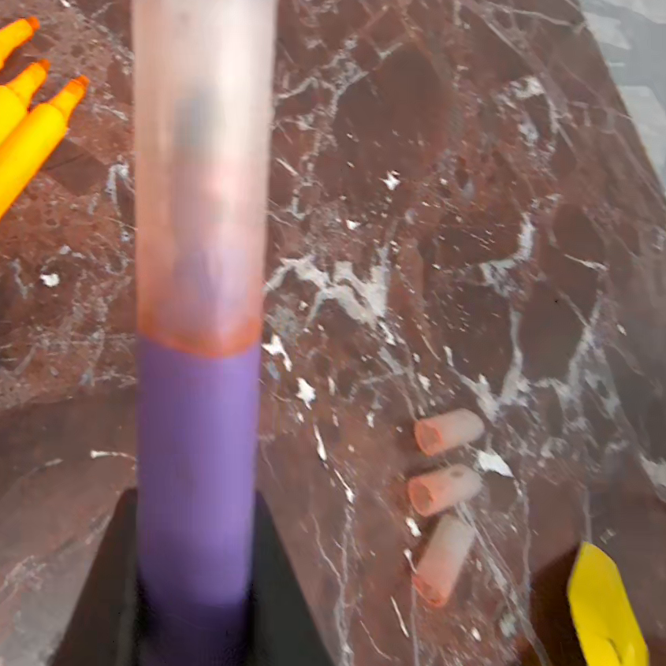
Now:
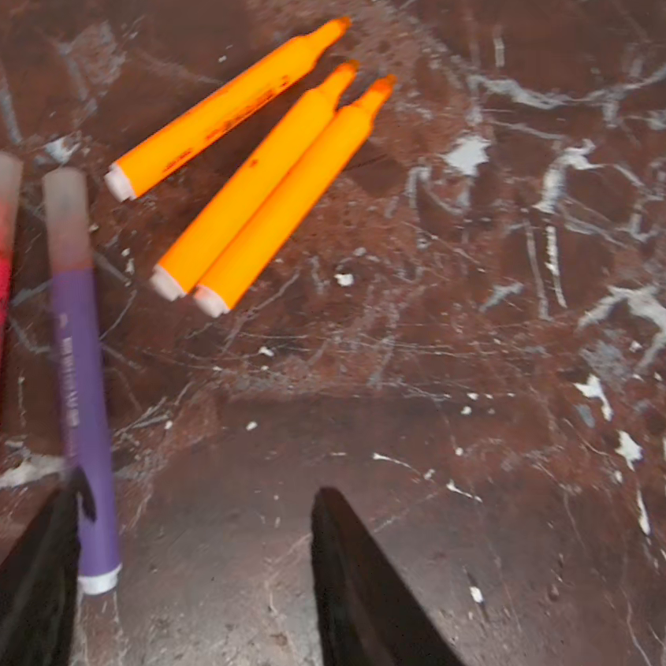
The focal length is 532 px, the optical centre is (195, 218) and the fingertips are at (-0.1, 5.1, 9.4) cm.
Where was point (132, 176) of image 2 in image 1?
out of view
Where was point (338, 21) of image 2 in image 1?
[27, 22]
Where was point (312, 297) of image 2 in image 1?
[16, 302]
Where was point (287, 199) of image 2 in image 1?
out of view
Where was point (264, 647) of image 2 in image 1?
out of view
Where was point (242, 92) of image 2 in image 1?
out of view
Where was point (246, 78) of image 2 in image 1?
out of view
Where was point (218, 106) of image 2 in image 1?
out of view
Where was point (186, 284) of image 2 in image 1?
out of view
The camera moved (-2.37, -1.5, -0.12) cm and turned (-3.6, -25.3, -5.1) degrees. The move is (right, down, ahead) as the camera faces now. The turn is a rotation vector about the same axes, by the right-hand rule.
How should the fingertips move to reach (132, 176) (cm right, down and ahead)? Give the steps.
Match in image 1: out of view, so can't triangulate
Estimated depth ≈ 19.9 cm
Right of the camera = (x − centre x) × depth / focal length = (132 − 195) × 19.9 / 532 = -2.4 cm
Down from the camera = (y − centre y) × depth / focal length = (176 − 218) × 19.9 / 532 = -1.6 cm
Offset = (right, down, depth) − fingertips = (-2.4, -1.6, 19.9) − (-0.1, 5.1, 9.4) = (-2.3, -6.7, 10.5) cm
Between the fingers? no
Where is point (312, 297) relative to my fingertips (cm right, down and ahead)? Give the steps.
Match in image 1: (16, 302)
Lens distortion: small
Without the rotation = (16, 302) rotated by (3.6, 25.3, 5.1) degrees = (253, 259)
Parallax in x = 253 − 312 = -59 px
Pixels from centre = 253 − 195 = 58 px
Depth = (focal length × move right − pixels from centre × move ahead) / parallax = (532 × (-2.37) − 58 × (-0.12)) / (-59) = (-1260.84 − (-6.96)) / (-59) = -1253.88 / (-59) = 21.3 cm
Right of the camera ≈ 4.7 cm
Down from the camera ≈ 2.9 cm
Offset = (right, down, depth) − fingertips = (4.7, 2.9, 21.3) − (-0.1, 5.1, 9.4) = (4.8, -2.2, 11.9) cm
Between the fingers? no
